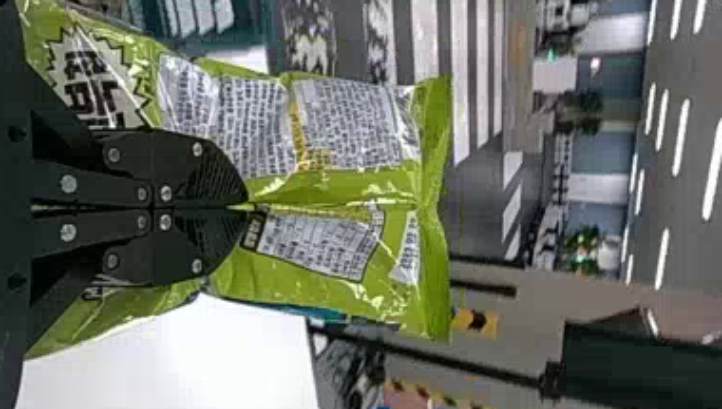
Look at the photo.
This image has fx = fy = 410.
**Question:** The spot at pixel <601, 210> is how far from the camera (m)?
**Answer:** Around 13.46m

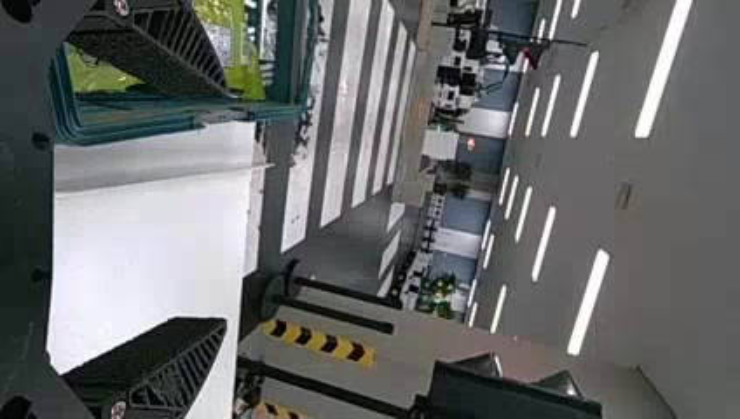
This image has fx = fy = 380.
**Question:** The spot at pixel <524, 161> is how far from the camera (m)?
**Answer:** Around 9.59m

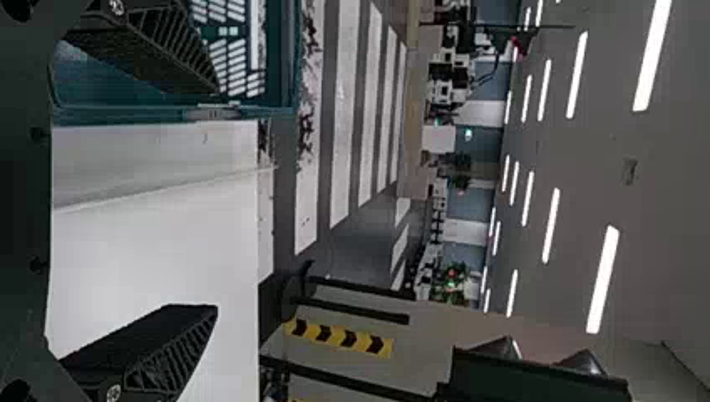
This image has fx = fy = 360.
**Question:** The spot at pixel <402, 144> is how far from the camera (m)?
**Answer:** Around 6.84m

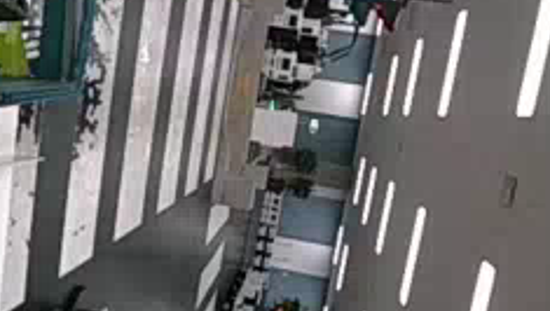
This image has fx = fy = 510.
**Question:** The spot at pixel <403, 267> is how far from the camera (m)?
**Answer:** Around 6.88m

